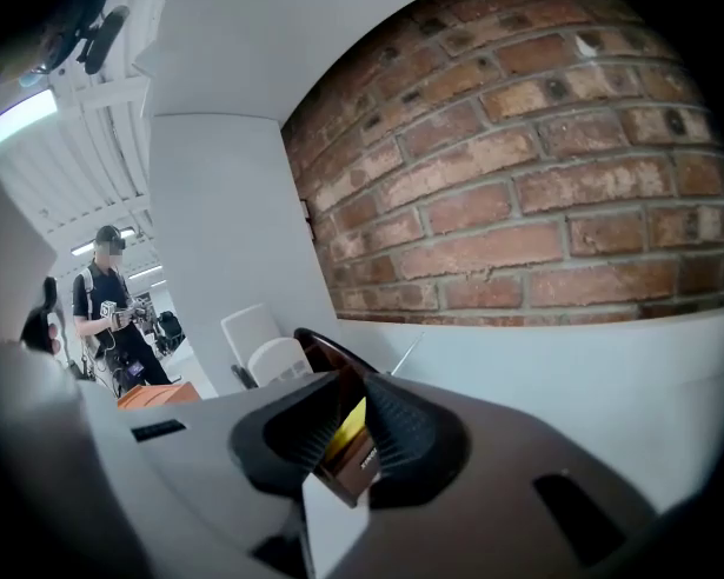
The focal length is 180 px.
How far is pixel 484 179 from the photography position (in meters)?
0.18

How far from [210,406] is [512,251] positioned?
0.30m

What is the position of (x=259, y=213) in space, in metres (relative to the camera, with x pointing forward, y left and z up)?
(0.228, 0.151, 0.113)

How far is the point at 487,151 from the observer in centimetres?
15.9

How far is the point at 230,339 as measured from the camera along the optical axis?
0.15 meters

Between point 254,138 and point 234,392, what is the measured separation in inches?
15.65

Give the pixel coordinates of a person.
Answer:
(110,313)

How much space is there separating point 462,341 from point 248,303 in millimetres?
274

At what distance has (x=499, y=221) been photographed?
184mm

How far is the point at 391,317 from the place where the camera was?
1.146ft

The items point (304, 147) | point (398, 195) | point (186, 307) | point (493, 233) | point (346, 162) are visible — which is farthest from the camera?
point (304, 147)

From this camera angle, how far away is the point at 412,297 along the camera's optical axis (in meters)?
0.30

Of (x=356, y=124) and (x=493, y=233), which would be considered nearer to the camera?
(x=493, y=233)

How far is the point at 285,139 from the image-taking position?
0.36 meters

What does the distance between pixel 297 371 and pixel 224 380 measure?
4.92 inches

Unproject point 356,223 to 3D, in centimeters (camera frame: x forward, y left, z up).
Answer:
(32.6, 1.1, 12.7)

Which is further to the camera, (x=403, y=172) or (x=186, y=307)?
(x=403, y=172)

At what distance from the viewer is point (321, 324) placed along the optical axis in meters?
0.30
